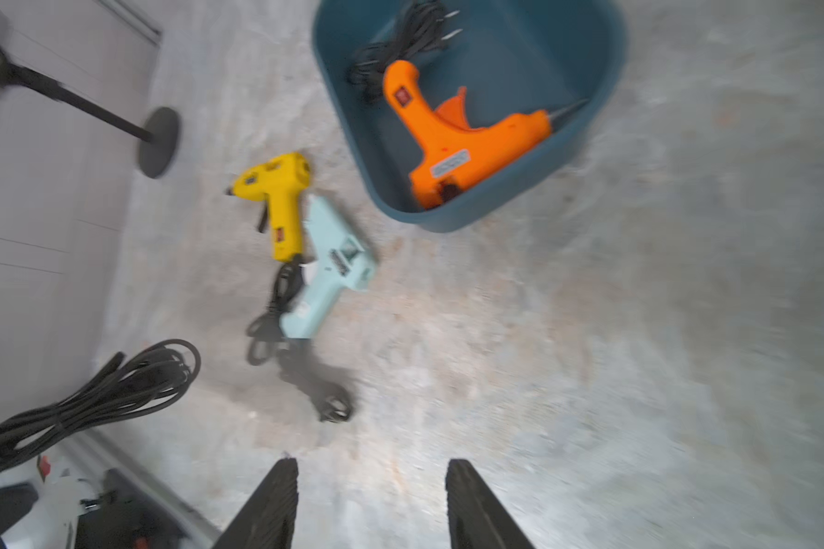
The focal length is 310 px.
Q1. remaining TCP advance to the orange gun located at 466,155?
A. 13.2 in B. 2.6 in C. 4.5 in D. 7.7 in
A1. D. 7.7 in

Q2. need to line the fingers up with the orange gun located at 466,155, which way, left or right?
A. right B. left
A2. A. right

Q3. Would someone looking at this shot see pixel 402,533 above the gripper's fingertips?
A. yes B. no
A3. B. no

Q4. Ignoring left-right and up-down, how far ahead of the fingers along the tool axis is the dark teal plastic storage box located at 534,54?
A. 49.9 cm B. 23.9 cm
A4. B. 23.9 cm

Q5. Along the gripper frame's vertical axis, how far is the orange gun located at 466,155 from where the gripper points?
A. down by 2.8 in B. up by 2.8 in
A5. B. up by 2.8 in

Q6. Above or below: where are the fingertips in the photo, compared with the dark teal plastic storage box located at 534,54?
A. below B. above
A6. A. below

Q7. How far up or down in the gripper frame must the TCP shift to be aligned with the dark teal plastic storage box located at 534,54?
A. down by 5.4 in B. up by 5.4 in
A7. B. up by 5.4 in

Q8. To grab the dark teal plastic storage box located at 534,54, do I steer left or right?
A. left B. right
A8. B. right

